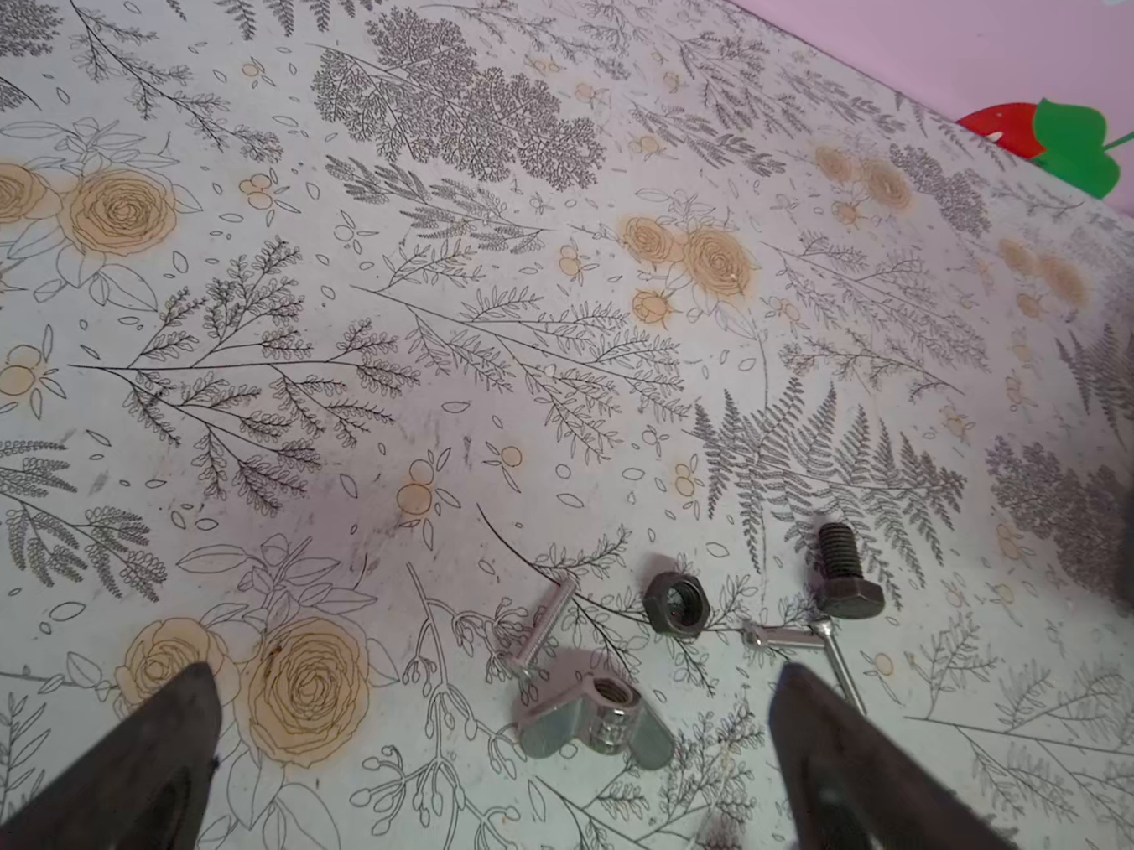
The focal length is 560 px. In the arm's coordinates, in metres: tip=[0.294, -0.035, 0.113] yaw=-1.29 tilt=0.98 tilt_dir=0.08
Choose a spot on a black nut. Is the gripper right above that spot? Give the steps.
Black nut: pixel (675, 600)
Spot straight below the gripper: (413, 682)
Gap right in the image: about 0.099 m
Gap up in the image: about 0.026 m
Image right, in the arm's axes = (cos(yaw), sin(yaw)) = (cos(-1.29), sin(-1.29)) = (0.277, -0.961)
Image up, in the arm's axes = (-sin(yaw), cos(yaw)) = (0.961, 0.277)
Move = gap right * image right + gap up * image up = 0.099 * (0.277, -0.961) + 0.026 * (0.961, 0.277) = (0.052, -0.088) m
Goal = tip + move = (0.294, -0.035) + (0.052, -0.088) = (0.346, -0.123) m
Distance to move = sqrt(0.052^2 + (-0.088)^2) = 0.102 m
Lined up (within 0.02 m)? 0.102 >= 0.02, so no
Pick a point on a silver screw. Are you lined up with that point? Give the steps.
Silver screw: pixel (518, 666)
Spot straight below the gripper: (413, 682)
Gap right in the image: about 0.034 m
Gap up in the image: about 0.005 m
Image right, in the arm's axes = (cos(yaw), sin(yaw)) = (cos(-1.29), sin(-1.29)) = (0.277, -0.961)
Image up, in the arm's axes = (-sin(yaw), cos(yaw)) = (0.961, 0.277)
Move = gap right * image right + gap up * image up = 0.034 * (0.277, -0.961) + 0.005 * (0.961, 0.277) = (0.014, -0.031) m
Goal = tip + move = (0.294, -0.035) + (0.014, -0.031) = (0.308, -0.066) m
Distance to move = sqrt(0.014^2 + (-0.031)^2) = 0.034 m
Lined up (within 0.02 m)? 0.034 >= 0.02, so no
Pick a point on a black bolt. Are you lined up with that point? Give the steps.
Black bolt: pixel (849, 596)
Spot straight below the gripper: (413, 682)
Gap right in the image: about 0.166 m
Gap up in the image: about 0.027 m
Image right, in the arm's axes = (cos(yaw), sin(yaw)) = (cos(-1.29), sin(-1.29)) = (0.277, -0.961)
Image up, in the arm's axes = (-sin(yaw), cos(yaw)) = (0.961, 0.277)
Move = gap right * image right + gap up * image up = 0.166 * (0.277, -0.961) + 0.027 * (0.961, 0.277) = (0.072, -0.152) m
Goal = tip + move = (0.294, -0.035) + (0.072, -0.152) = (0.366, -0.187) m
Distance to move = sqrt(0.072^2 + (-0.152)^2) = 0.168 m
Lined up (within 0.02 m)? 0.168 >= 0.02, so no
